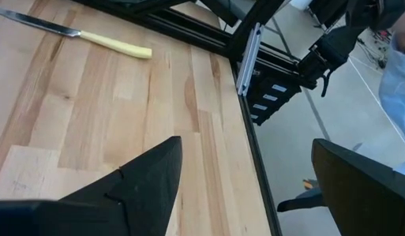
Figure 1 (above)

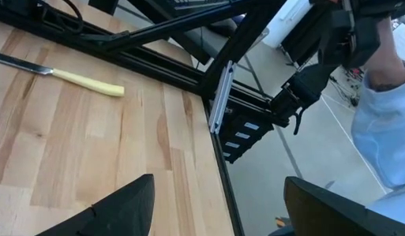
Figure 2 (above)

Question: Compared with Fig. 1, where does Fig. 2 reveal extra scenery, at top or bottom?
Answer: top

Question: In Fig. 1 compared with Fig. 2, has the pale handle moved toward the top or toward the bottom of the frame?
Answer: toward the top

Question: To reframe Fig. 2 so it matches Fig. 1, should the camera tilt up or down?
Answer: down

